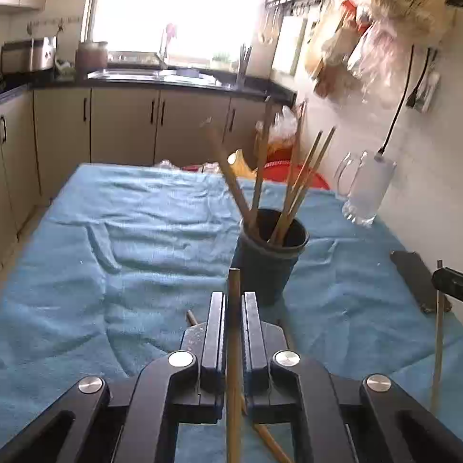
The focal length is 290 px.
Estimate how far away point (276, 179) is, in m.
1.10
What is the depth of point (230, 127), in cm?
151.6
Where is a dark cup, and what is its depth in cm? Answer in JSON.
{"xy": [266, 265], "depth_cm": 32.4}
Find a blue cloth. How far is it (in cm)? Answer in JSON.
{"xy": [131, 248], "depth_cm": 40.3}
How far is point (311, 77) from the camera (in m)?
1.04
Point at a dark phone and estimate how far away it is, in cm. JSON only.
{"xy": [409, 263], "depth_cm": 50.2}
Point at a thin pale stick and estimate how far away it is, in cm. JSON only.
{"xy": [221, 155], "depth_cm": 29.5}
